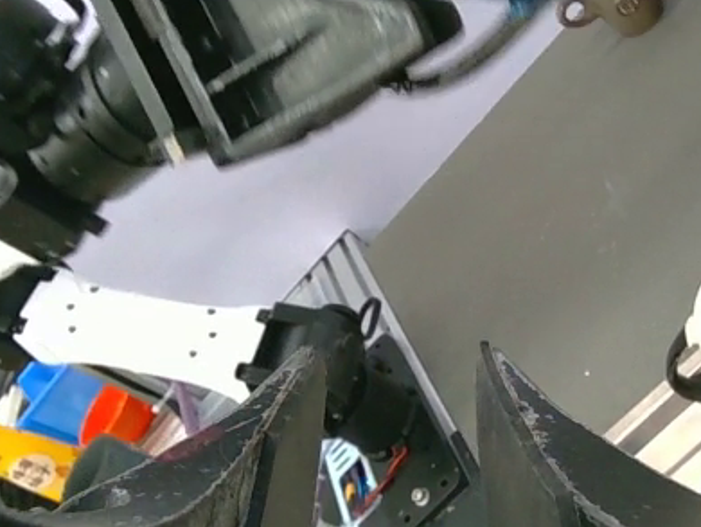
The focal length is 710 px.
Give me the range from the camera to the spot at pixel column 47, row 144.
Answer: 315mm.
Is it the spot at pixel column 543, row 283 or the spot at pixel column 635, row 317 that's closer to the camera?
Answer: The spot at pixel column 635, row 317.
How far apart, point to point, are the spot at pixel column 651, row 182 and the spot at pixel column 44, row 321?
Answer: 463mm.
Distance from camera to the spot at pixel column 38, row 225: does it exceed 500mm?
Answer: No.
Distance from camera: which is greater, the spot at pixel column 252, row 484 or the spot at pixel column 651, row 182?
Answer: The spot at pixel column 651, row 182.
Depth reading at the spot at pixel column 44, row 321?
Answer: 524mm.
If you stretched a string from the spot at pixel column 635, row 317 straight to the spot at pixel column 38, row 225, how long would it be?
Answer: 372mm.
